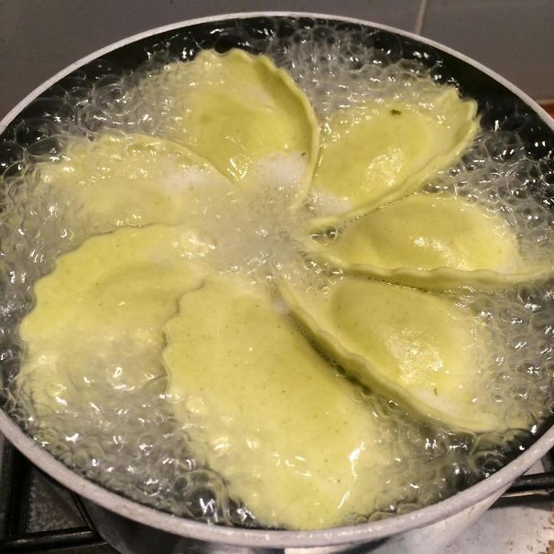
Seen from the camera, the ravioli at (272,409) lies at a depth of 33.2 centimetres.
